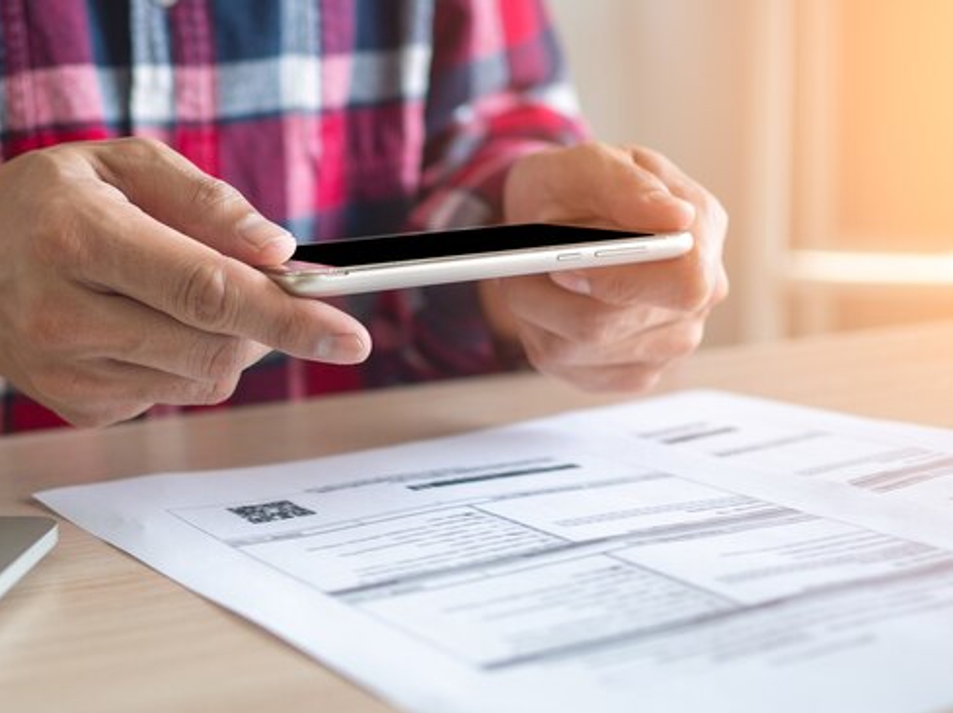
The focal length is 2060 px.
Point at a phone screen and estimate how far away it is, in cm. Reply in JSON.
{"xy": [449, 242], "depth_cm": 69.7}
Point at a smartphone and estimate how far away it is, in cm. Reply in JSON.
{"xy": [466, 258], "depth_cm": 67.9}
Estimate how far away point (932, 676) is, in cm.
53.6
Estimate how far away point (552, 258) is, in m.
0.701
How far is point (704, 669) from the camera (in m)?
0.539
